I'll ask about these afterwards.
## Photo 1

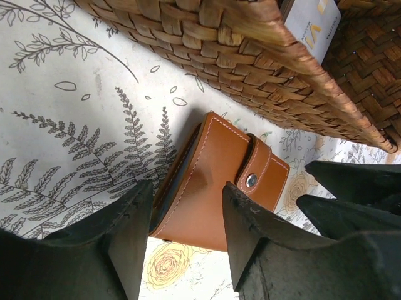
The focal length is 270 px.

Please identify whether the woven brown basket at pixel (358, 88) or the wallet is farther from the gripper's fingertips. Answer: woven brown basket
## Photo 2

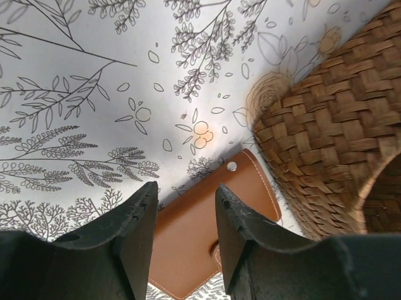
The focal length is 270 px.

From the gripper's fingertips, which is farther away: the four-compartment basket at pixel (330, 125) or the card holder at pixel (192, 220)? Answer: four-compartment basket
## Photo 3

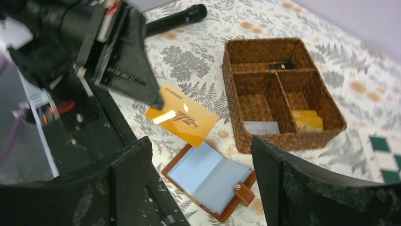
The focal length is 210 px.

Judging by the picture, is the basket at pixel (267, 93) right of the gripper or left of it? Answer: right
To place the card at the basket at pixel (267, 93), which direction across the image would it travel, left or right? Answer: right
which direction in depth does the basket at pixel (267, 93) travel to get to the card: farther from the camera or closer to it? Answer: closer
